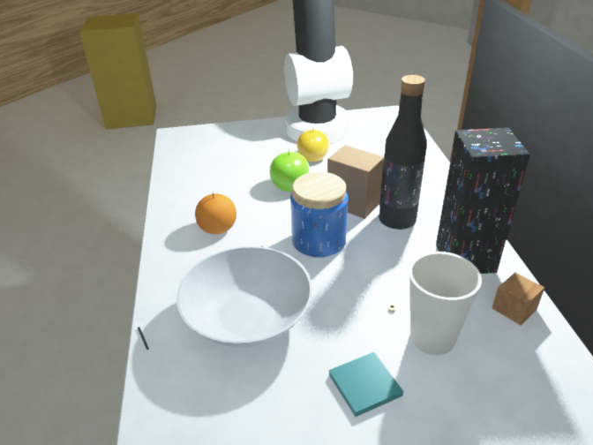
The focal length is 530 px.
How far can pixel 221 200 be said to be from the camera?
80.4 centimetres

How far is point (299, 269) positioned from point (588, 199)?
0.475 m

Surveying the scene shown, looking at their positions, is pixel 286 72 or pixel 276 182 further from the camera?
pixel 286 72

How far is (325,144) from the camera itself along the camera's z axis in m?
0.969

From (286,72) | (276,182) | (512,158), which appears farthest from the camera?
(286,72)

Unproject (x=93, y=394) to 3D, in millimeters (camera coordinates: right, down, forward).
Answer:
(-578, 487, 1494)

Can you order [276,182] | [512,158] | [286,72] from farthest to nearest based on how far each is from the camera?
[286,72]
[276,182]
[512,158]

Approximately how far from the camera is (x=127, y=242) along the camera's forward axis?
2033 millimetres

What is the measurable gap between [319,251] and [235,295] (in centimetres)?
13.8

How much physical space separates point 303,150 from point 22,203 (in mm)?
1759

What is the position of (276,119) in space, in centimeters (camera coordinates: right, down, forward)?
(-4.3, -22.1, 114.2)

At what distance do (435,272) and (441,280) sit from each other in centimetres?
1.4

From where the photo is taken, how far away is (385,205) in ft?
2.688

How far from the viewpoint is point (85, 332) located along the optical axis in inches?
66.01

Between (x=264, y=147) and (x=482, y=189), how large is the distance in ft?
1.633

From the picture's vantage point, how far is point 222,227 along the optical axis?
804 millimetres

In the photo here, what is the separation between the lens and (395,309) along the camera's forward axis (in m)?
0.696

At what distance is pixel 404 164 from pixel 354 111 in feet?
1.415

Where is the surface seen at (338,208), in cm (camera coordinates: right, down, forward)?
(5.8, -1.9, 73.5)

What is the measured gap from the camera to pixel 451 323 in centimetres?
59.6

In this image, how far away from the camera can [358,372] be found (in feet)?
2.004

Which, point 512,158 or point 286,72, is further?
point 286,72
